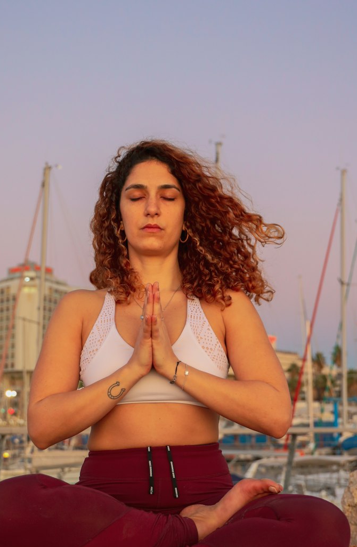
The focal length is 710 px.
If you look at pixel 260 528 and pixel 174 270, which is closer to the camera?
pixel 260 528

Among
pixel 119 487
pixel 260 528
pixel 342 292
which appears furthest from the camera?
pixel 342 292

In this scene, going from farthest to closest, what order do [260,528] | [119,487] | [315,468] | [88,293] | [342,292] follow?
[342,292] > [315,468] > [88,293] > [119,487] > [260,528]

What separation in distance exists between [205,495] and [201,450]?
178 millimetres

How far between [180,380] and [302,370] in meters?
18.8

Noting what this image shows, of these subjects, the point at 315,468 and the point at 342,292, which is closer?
the point at 315,468

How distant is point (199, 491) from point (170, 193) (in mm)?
1332

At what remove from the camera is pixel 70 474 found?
1317 cm

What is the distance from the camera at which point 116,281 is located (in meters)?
3.18

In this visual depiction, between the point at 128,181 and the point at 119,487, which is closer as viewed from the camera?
the point at 119,487

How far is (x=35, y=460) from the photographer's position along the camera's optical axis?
615 inches

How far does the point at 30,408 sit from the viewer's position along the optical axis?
270cm

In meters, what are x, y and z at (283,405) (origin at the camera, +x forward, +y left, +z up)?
(2.73, -0.41, -0.51)

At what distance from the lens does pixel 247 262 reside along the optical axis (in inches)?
136

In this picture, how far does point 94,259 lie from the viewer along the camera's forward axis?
3526mm

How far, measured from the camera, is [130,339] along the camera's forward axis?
2.92 metres

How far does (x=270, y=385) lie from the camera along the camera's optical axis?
9.06ft

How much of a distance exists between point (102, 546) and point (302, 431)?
14.0 feet

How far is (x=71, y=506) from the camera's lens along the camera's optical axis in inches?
85.7

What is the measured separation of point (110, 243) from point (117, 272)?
0.21m

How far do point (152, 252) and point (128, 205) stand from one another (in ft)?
0.80

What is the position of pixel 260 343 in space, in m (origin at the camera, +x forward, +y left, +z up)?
(2.98, -0.35, -0.30)

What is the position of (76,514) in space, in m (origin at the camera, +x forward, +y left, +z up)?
(2.18, 0.32, -0.75)
